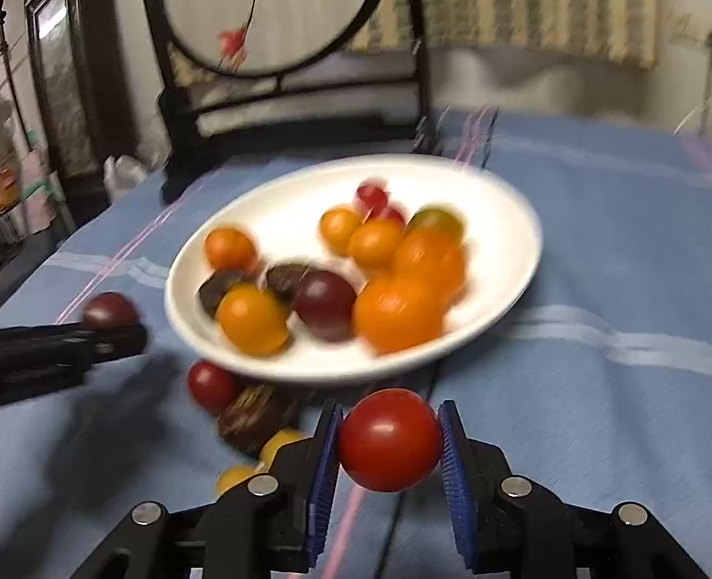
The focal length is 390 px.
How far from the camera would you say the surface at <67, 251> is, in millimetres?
428 mm

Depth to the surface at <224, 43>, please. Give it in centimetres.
39.5 cm

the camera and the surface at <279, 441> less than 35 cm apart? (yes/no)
Yes

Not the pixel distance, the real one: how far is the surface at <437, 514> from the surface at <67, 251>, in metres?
0.535 m

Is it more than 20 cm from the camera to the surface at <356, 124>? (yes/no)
Yes

